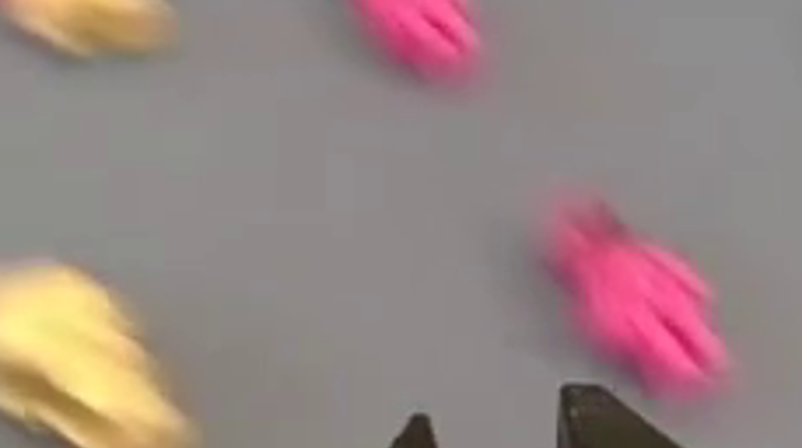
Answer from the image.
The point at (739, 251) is 0.000 m above the table.
